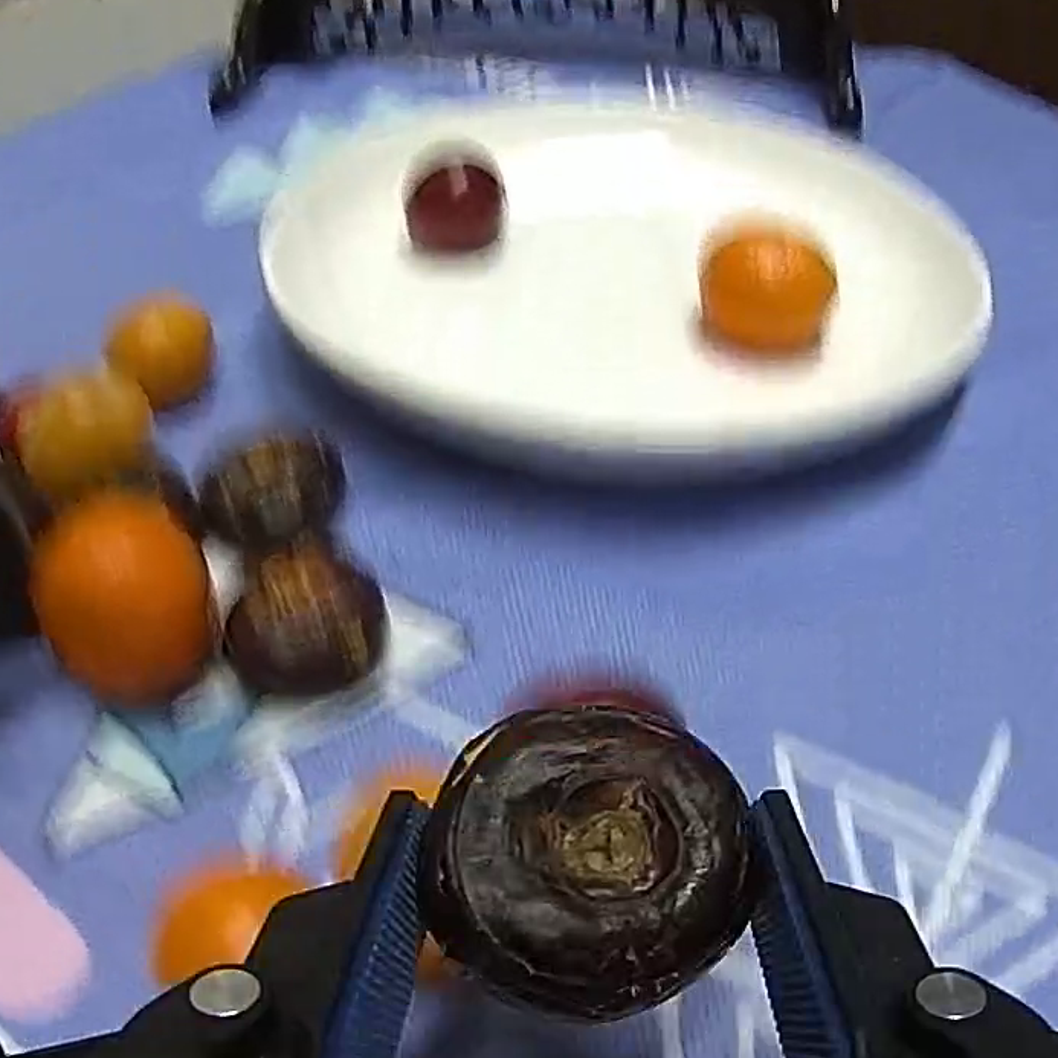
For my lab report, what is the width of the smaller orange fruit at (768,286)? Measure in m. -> 0.043 m
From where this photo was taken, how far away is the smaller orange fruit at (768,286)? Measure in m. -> 0.279 m
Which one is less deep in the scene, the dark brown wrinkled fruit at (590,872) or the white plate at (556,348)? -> The dark brown wrinkled fruit
